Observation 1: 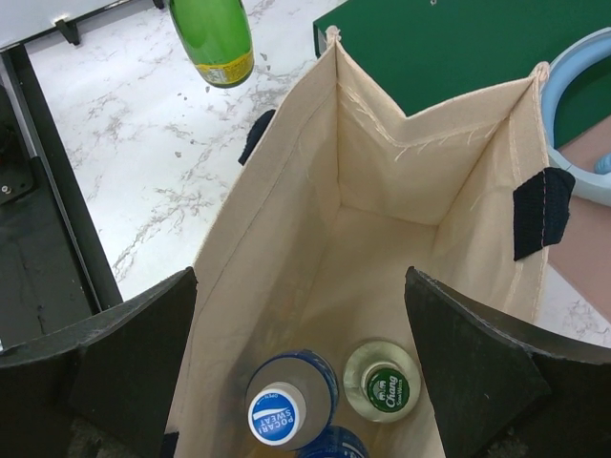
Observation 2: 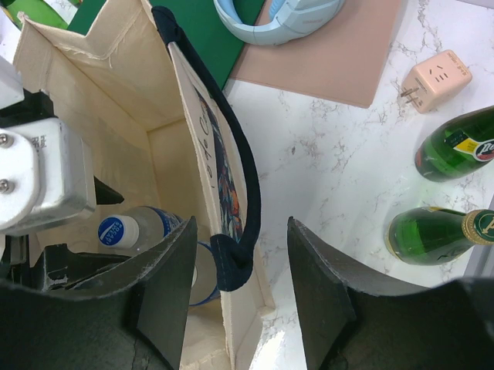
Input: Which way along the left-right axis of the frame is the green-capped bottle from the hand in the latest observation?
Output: right
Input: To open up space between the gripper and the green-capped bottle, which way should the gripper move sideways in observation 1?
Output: right
